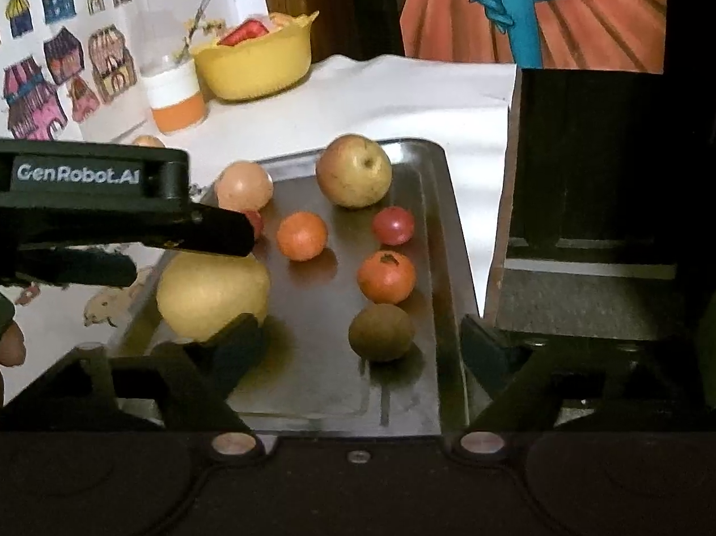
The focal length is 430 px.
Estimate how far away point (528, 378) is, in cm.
7.3
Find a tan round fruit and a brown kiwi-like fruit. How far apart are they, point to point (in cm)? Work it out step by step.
Tan round fruit: at (204, 290), depth ≈ 19.5 cm
Brown kiwi-like fruit: at (381, 331), depth ≈ 18.3 cm
Difference across the image ≈ 8.6 cm
Depth difference = 19.5 − 18.3 = 1.2 cm
Distance = √(difference across the image² + depth difference²) = √(8.6² + 1.2²) = 8.7 cm
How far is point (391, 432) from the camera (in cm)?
16.0
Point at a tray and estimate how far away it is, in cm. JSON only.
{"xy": [312, 385], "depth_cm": 19.0}
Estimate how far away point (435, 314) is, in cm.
20.9
